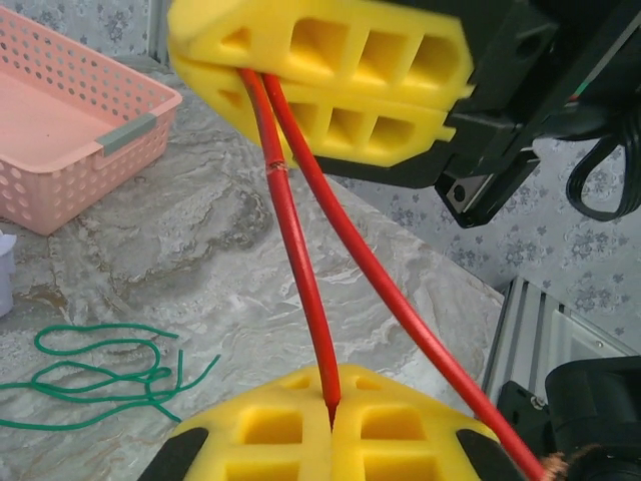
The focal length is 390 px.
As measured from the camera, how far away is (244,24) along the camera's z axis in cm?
7.3

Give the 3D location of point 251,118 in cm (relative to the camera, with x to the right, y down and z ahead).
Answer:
(-1.7, -2.8, 9.1)

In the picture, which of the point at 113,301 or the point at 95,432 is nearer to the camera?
the point at 95,432

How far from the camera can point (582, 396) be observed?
0.274m

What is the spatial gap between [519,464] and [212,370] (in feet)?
0.970

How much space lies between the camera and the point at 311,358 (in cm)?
36.5

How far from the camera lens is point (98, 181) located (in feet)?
1.262

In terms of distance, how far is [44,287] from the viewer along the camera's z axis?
0.321 metres

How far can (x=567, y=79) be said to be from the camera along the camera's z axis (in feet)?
0.285

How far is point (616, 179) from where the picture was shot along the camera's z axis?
48.2cm

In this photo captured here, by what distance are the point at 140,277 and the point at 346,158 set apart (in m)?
0.318

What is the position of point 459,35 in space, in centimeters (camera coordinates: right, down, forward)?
(2.6, -4.0, 7.6)

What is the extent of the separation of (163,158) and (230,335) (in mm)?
263

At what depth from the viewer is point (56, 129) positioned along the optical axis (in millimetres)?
454

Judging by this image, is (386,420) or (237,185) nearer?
(386,420)

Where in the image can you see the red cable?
[299, 251]

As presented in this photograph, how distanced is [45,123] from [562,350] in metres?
0.695

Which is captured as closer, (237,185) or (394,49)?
(394,49)
